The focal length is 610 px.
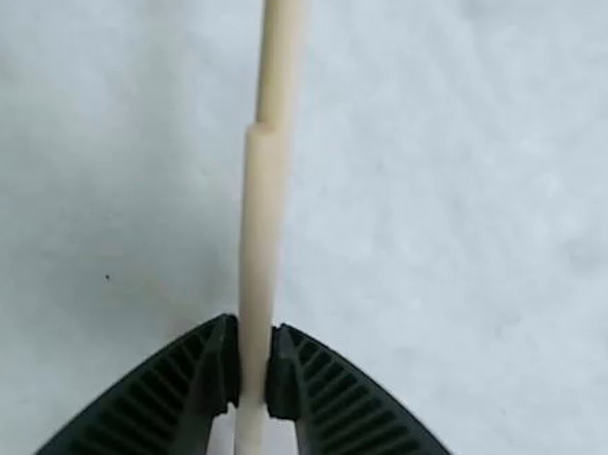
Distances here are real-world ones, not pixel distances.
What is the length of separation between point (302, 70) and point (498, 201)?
0.162ft

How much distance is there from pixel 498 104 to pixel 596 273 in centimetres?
4.6

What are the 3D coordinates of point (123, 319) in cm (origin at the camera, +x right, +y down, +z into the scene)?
(-4.3, 2.2, 14.4)

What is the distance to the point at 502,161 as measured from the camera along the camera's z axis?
0.129 meters

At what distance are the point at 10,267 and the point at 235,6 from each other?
0.077 metres

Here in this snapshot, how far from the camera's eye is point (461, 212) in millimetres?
133

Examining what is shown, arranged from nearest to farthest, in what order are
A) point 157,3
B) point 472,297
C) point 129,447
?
point 129,447 → point 157,3 → point 472,297

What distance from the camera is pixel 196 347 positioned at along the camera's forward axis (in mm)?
125

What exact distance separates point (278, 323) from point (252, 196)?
0.032 meters

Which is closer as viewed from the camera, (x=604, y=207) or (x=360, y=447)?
(x=360, y=447)

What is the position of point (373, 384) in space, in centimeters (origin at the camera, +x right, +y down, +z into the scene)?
(1.3, 2.9, 11.1)

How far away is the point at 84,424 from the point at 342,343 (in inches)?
2.64

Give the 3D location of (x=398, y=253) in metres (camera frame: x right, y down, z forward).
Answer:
(0.021, 0.006, 0.137)

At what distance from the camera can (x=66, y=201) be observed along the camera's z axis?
0.133m

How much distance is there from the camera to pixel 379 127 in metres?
0.126

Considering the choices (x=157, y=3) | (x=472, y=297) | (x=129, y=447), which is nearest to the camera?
(x=129, y=447)

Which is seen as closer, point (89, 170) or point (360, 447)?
point (360, 447)

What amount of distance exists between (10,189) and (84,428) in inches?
2.41

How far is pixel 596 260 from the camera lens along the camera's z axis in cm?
13.7

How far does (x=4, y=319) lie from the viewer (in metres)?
0.145

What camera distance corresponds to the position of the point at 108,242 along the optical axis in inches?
5.38

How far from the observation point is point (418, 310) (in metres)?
0.143

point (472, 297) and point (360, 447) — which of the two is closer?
point (360, 447)
